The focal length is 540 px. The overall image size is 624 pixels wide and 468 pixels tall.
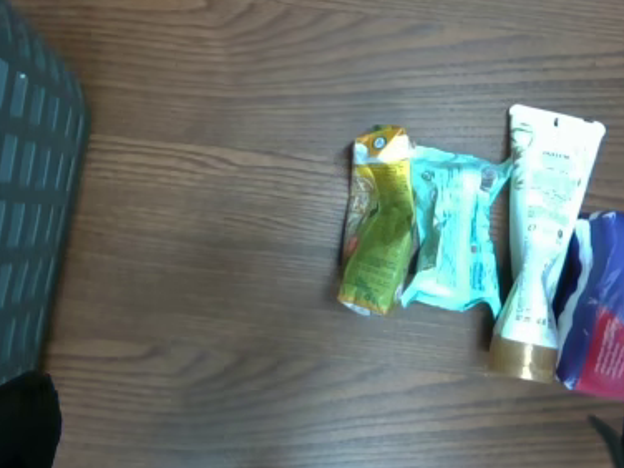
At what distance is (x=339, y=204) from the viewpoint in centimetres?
43.7

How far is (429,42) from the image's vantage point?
1.430 feet

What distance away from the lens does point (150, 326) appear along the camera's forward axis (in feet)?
1.435

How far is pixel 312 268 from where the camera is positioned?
17.17 inches

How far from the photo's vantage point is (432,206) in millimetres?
405

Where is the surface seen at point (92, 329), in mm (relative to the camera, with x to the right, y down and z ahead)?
(-174, 76, 438)

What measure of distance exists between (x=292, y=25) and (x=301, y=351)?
0.868 feet

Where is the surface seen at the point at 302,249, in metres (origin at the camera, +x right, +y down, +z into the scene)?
(-0.007, 0.012, 0.436)

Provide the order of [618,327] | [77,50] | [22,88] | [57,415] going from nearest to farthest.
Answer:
[57,415]
[22,88]
[618,327]
[77,50]

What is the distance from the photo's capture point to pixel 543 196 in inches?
15.58

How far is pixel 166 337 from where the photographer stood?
1.434 ft

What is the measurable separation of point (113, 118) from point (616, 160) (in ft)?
1.359

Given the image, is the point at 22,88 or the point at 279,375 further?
the point at 279,375

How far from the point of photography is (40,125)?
32.8 cm

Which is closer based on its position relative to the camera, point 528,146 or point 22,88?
point 22,88

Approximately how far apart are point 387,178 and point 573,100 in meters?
0.189

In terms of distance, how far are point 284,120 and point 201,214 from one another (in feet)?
0.333

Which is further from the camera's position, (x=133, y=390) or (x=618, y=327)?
(x=133, y=390)

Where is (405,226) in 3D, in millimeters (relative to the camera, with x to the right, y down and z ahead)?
(65, -5, 371)

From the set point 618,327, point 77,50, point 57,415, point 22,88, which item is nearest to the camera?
point 57,415

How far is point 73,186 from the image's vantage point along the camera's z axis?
41.0 centimetres

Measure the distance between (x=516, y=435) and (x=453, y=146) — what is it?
23.9 centimetres

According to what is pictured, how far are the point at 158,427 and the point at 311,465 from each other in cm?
12.5
